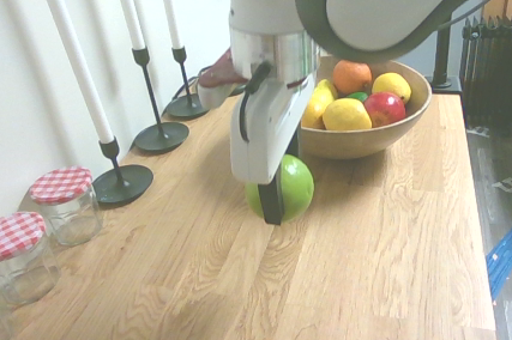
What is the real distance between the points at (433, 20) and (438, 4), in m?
0.012
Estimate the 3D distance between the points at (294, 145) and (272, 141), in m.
0.137
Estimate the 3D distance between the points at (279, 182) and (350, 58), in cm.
19.4
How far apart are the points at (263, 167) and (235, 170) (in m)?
0.027
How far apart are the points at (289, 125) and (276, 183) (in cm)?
6.4
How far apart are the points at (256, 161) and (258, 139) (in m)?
0.021
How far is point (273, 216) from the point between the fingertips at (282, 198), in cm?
3.7
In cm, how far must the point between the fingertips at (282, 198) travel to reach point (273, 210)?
4.2
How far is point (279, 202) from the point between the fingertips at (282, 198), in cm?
5.1
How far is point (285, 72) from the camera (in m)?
0.435
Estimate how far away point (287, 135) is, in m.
0.473
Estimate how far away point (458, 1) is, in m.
0.315
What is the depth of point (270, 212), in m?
0.526
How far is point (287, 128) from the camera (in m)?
0.470
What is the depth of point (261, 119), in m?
0.402
